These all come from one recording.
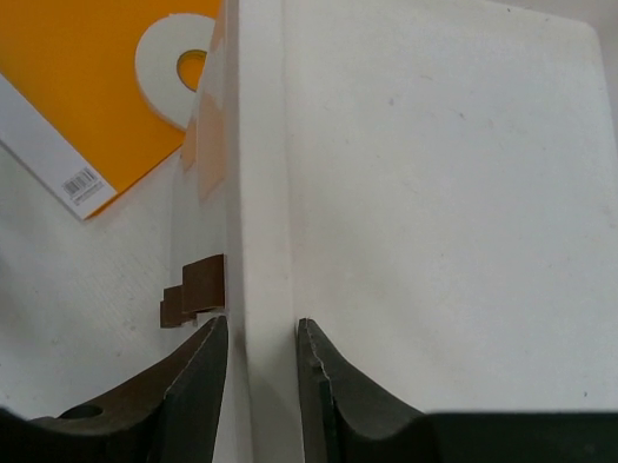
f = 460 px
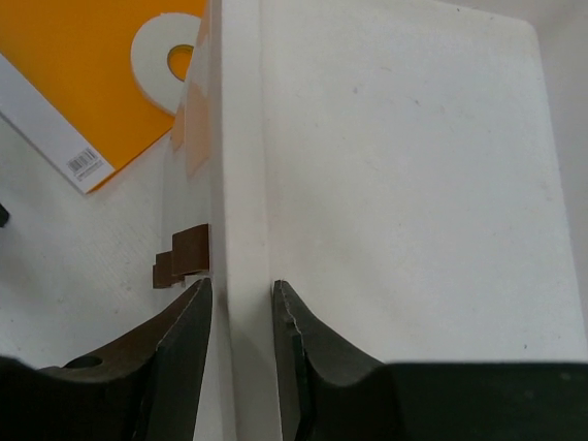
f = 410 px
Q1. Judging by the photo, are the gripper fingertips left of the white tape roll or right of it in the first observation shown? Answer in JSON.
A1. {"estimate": "right"}

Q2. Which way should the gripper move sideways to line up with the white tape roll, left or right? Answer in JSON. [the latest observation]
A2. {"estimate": "left"}

